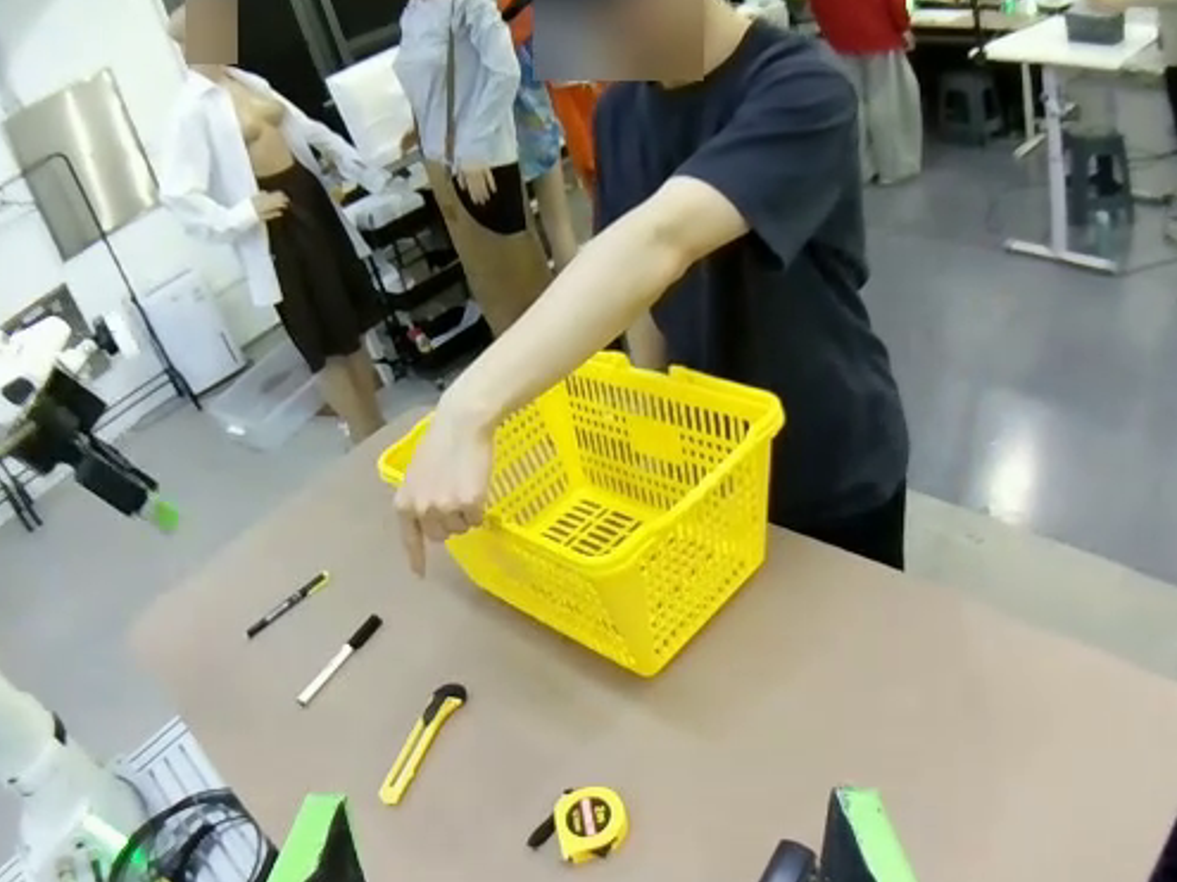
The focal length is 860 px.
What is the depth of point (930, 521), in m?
2.132
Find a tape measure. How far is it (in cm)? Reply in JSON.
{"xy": [590, 823], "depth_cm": 68.2}
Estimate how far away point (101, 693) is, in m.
2.504
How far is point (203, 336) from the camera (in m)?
4.196
